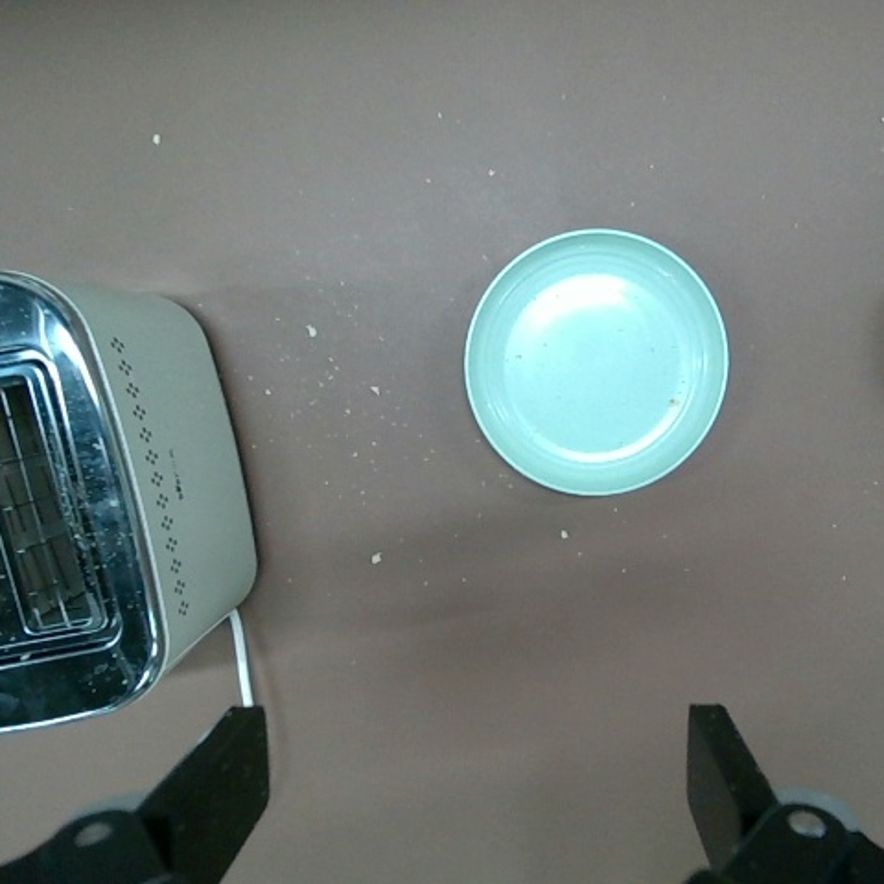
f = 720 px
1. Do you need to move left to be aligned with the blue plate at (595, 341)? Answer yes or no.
no
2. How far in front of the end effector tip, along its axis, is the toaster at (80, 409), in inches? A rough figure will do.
8 in
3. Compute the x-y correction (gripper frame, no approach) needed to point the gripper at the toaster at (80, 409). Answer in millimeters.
224 mm to the left; 65 mm up
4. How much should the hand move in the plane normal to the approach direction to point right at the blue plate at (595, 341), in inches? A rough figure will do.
3 in to the right; 4 in up
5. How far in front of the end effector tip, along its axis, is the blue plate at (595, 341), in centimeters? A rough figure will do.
40 cm
